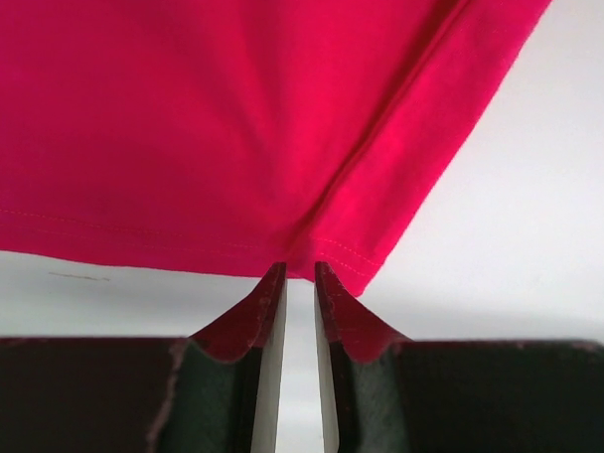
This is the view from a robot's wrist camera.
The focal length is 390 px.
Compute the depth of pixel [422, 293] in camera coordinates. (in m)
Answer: It's about 0.199 m away.
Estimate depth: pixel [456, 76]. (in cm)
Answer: Approximately 11.9 cm.
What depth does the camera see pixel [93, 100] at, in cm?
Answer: Close to 12.2 cm.
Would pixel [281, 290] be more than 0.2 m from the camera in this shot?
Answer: no
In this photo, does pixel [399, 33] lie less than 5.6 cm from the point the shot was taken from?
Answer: no
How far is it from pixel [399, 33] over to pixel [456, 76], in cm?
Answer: 2.3 cm or so.
